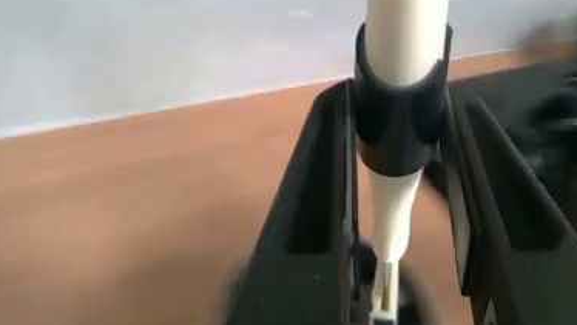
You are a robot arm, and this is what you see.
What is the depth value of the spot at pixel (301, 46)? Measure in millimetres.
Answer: 841 millimetres.
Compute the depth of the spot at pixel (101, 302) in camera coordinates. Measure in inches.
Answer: 20.8 inches.
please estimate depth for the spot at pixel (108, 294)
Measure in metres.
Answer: 0.535 metres.
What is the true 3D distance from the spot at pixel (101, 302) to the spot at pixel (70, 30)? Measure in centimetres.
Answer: 33.1 centimetres.
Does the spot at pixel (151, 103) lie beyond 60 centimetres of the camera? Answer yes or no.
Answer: Yes.
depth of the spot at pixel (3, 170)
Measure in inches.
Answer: 24.6 inches.
